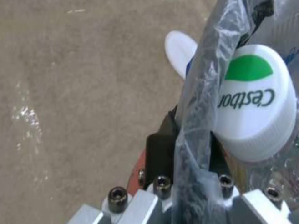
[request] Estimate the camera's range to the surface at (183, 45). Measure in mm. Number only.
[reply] 614
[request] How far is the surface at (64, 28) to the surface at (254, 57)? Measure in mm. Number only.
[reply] 514
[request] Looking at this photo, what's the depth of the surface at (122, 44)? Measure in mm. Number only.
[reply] 570
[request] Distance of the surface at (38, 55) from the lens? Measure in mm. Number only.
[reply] 496
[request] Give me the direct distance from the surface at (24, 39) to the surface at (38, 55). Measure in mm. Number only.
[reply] 47
